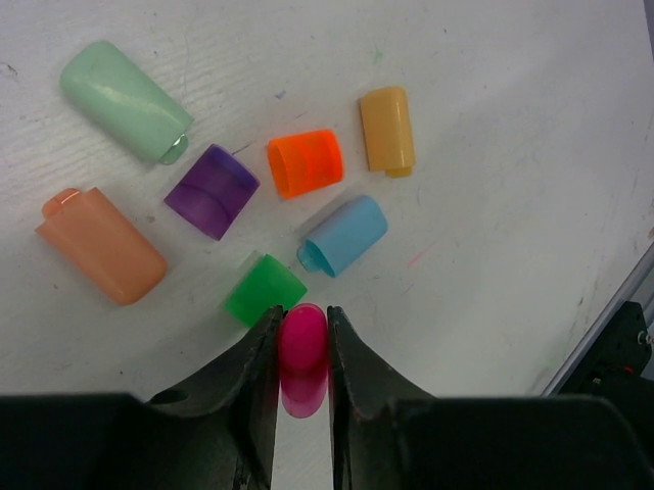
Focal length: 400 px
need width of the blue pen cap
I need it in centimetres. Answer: 2.4
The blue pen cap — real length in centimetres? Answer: 4.7
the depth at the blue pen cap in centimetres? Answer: 19.0
